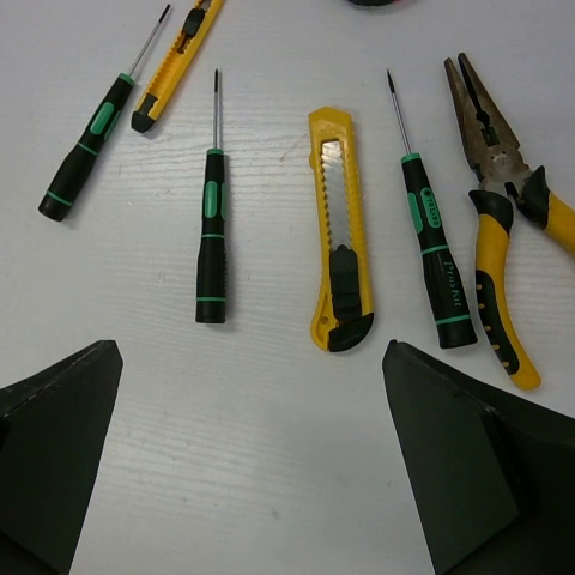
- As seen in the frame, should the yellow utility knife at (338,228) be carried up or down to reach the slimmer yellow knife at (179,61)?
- Up
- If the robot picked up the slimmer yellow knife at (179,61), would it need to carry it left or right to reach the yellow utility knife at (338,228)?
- Right
